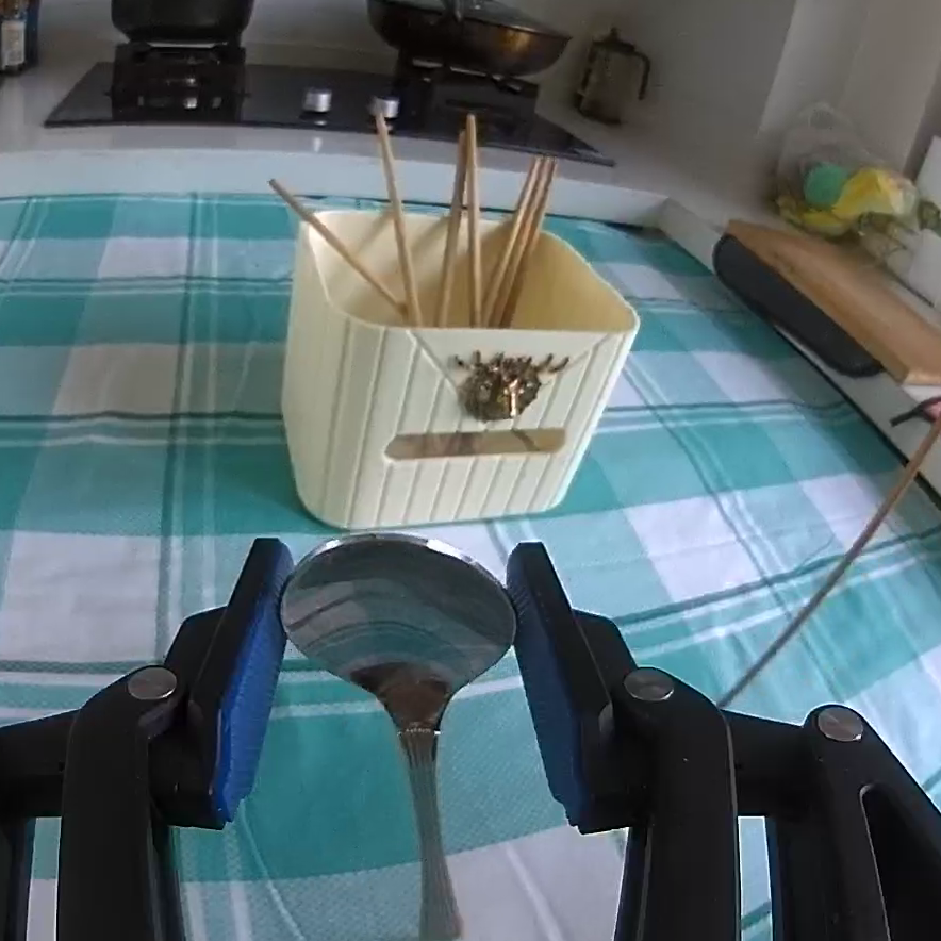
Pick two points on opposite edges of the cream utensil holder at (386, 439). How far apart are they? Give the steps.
Actual size ≈ 15.0 cm
Edges: (456, 264), (465, 520)
Apparent size = √((465 - 456)² + (520 - 264)²) = 256 px
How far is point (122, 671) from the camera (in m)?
0.25
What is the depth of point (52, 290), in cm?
47.3
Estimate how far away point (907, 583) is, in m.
0.36
